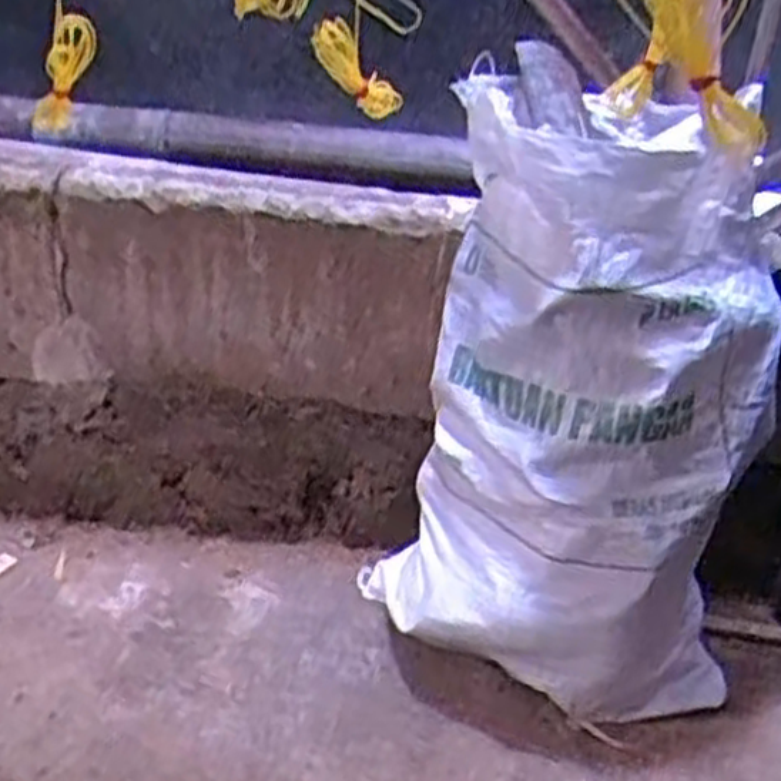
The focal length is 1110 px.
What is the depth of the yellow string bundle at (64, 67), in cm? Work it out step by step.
Edge pixels: (77, 11), (53, 134)
True span: about 7.8 cm
Apparent span = sqrt((77 - 53)^2 + (134 - 11)^2) = 125 px
Distance = focal length * true span / apparent span = 1110 * 7.8 / 125 = 69.3 cm
